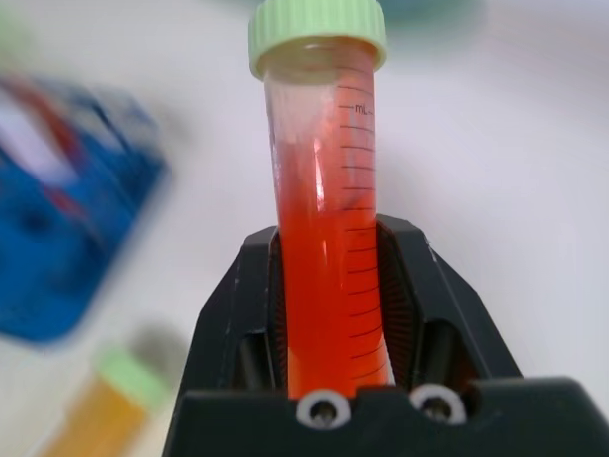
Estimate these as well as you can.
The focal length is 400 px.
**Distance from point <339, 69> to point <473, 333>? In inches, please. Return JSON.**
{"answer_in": 2.4}

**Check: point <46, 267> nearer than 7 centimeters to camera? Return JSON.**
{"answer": false}

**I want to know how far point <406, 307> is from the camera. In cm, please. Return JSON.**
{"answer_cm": 7.2}

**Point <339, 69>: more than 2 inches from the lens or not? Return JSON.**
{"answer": true}

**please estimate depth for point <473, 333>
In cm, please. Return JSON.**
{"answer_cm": 6.4}

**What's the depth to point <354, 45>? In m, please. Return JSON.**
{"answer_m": 0.087}

